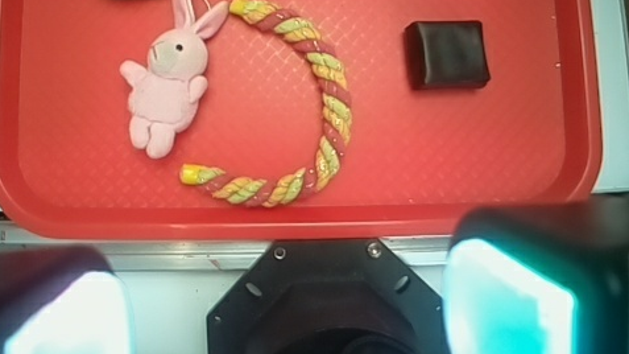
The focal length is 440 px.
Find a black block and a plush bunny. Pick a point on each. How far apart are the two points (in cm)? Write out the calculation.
Black block: pixel (446, 54), depth: about 27.2 cm
Plush bunny: pixel (166, 75), depth: about 25.9 cm
Offset across the image: about 17.2 cm
Depth offset = 27.2 - 25.9 = 1.3 cm
Total distance = sqrt(offset across the image^2 + depth offset^2) = sqrt(17.2^2 + 1.3^2) = 17.2 cm
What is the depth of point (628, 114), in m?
0.300
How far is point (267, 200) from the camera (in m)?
0.269
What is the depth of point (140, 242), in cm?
28.1
